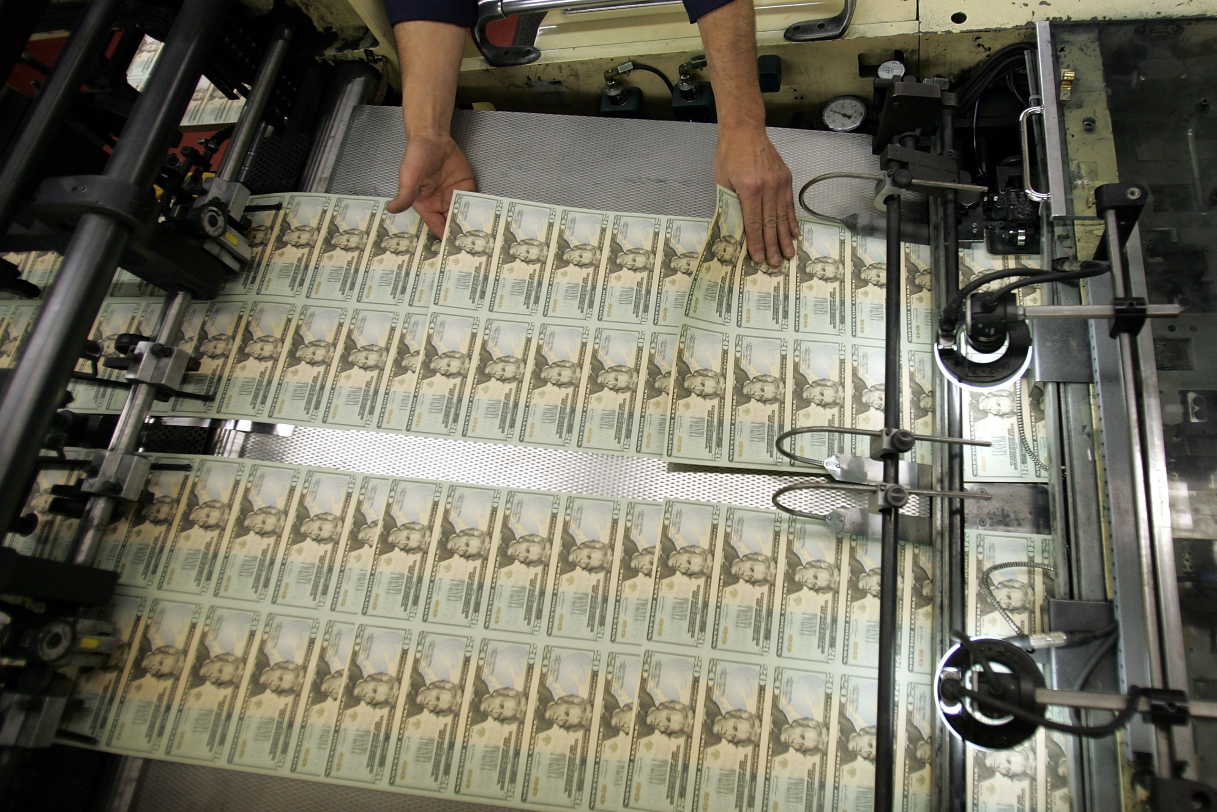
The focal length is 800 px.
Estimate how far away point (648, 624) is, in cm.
95.2
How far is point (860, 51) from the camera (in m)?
1.196
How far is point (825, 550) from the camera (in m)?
0.970
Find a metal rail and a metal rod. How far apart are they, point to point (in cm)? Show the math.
Metal rail: at (126, 438), depth: about 104.2 cm
Metal rod: at (1138, 486), depth: about 80.7 cm
Gap across the image: about 115.8 cm
Depth gap = 104.2 - 80.7 = 23.5 cm
Distance = sqrt(gap across the image^2 + depth gap^2) = sqrt(115.8^2 + 23.5^2) = 118.2 cm
